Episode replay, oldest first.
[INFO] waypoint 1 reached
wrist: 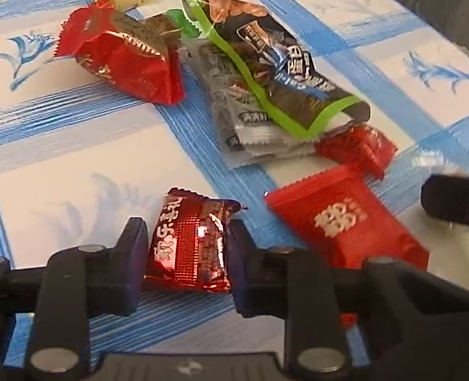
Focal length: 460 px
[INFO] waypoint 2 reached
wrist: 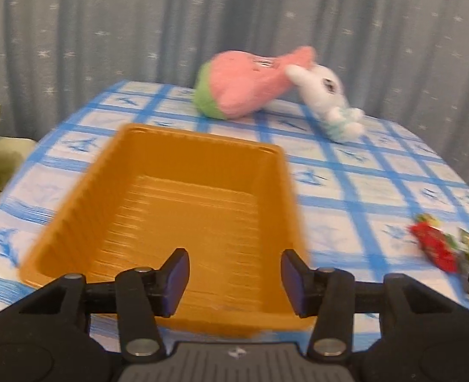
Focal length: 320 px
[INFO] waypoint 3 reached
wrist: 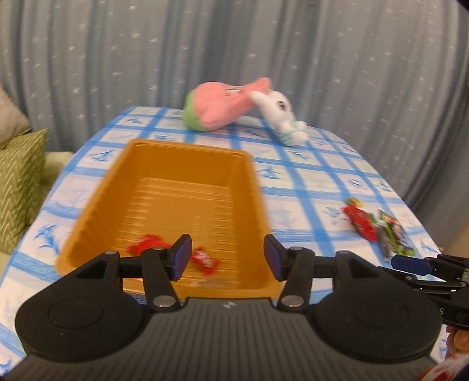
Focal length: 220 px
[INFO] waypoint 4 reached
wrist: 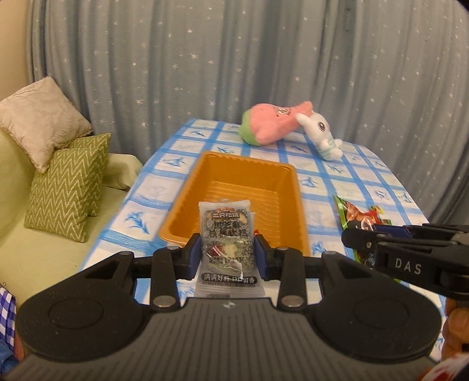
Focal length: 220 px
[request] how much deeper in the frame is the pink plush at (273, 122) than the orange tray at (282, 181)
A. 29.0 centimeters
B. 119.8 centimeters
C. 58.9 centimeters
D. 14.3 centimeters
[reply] D.
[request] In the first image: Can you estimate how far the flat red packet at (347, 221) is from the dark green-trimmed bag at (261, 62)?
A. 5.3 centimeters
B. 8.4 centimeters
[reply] B.
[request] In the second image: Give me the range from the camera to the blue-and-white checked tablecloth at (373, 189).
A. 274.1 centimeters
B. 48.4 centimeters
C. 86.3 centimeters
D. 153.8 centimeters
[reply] B.
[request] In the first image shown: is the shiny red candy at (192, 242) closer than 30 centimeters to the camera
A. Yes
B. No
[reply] A.
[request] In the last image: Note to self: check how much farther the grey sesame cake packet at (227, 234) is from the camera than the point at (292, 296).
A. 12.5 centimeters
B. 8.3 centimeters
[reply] B.
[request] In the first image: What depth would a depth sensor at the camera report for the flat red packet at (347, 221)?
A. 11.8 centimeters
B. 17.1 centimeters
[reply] B.
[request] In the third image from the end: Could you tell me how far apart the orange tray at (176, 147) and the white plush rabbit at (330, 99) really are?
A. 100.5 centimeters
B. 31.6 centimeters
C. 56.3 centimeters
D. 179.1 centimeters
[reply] B.
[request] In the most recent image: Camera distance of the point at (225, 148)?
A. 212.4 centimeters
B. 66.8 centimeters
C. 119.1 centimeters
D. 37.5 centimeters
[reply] B.
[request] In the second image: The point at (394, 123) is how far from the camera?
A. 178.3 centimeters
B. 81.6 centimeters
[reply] B.
